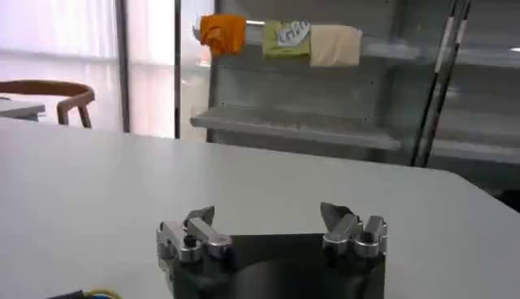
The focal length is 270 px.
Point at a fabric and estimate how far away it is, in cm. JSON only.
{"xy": [223, 27], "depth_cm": 106.5}
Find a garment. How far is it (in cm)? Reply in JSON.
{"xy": [286, 36], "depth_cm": 105.7}
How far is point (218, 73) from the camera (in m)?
1.50
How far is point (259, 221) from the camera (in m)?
0.34
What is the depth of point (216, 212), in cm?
34.8
